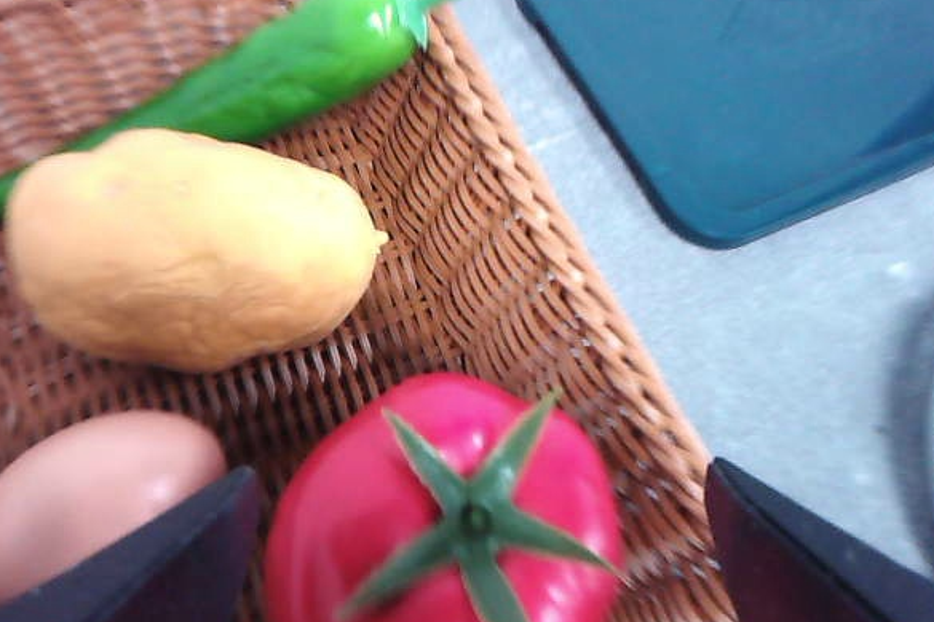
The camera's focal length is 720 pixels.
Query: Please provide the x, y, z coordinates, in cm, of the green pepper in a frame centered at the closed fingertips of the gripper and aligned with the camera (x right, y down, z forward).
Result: (-5.0, -10.5, 9.3)
